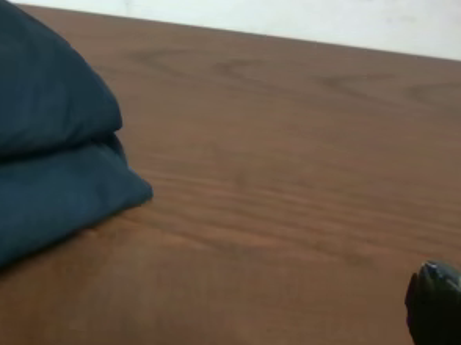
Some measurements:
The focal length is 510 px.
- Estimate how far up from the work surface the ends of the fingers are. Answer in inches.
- The drop is 6.5 in.
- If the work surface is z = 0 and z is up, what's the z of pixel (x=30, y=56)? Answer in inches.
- Its height is 3.9 in.
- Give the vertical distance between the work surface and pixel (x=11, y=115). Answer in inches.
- Its height is 3.4 in.
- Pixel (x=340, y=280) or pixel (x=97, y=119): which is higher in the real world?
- It's pixel (x=97, y=119).
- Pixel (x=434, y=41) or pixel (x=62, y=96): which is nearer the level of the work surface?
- It's pixel (x=434, y=41).
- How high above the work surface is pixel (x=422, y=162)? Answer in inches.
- Its height is 0.0 in.
